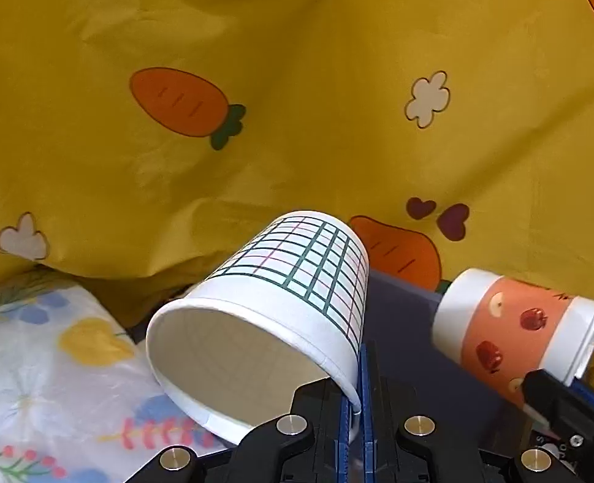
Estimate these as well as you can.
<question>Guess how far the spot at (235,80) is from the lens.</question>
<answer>0.452 m</answer>
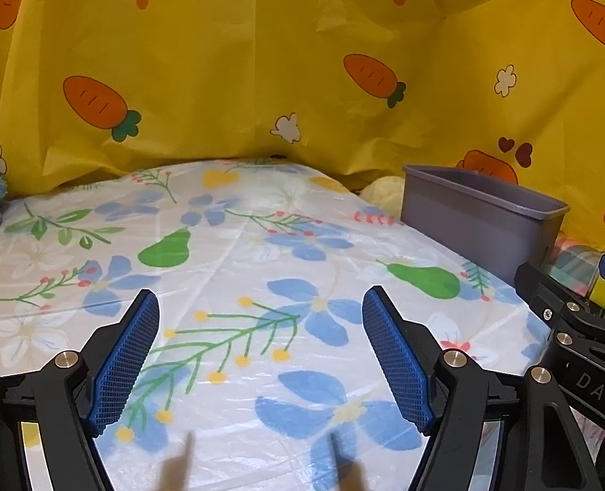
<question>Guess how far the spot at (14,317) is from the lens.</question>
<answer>0.215 m</answer>
